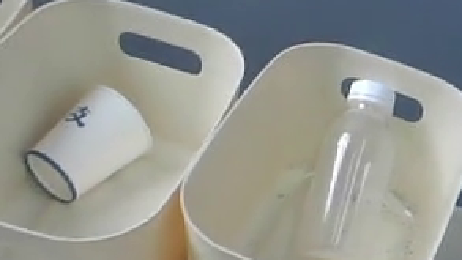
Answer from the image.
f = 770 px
If objects in the photo were listed from top to bottom, which of the paper cup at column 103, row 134 or the white cap at column 366, row 90 would come later? the paper cup
Horizontally in the camera view, the space between the paper cup and the white cap at column 366, row 90 lies on which side of the paper cup, left or right? right
If this image were displayed normally, would the paper cup show up on the right or left half? left
Counting pixel columns from the left edge, does the white cap at column 366, row 90 come before the middle column? no
